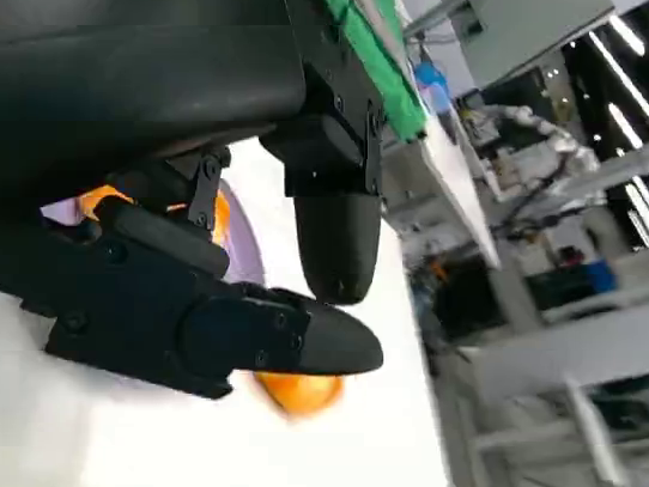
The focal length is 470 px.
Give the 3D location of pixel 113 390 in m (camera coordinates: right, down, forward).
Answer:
(-0.121, 0.085, 0.267)

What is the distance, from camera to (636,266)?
14.817 ft

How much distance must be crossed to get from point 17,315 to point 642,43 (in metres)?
5.232

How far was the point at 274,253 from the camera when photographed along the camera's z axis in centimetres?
48.8

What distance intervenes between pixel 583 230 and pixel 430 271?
2717 mm

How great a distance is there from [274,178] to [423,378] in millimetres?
388

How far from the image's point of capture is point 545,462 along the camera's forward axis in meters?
3.217

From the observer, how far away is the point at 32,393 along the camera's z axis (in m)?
0.228

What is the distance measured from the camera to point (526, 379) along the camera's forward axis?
3112 mm

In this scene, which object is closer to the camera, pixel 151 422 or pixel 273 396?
pixel 151 422

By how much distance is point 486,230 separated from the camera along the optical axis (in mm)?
1566

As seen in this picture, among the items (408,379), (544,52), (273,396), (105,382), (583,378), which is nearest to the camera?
(105,382)

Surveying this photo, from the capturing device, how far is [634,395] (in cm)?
402.1

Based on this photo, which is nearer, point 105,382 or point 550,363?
point 105,382

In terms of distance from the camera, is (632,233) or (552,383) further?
(632,233)

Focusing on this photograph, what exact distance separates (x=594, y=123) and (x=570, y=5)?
12.404 ft

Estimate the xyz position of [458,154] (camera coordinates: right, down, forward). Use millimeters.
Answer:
(454, -304, 1616)

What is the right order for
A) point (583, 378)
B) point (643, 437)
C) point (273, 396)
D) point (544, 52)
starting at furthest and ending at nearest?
1. point (643, 437)
2. point (583, 378)
3. point (544, 52)
4. point (273, 396)

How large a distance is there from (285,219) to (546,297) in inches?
194.90

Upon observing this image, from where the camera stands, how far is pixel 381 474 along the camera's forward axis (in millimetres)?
494

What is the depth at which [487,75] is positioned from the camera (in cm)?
134.1

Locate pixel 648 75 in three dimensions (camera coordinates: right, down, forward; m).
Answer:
(2.843, -1.480, 4.147)

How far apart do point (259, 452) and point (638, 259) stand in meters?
5.148
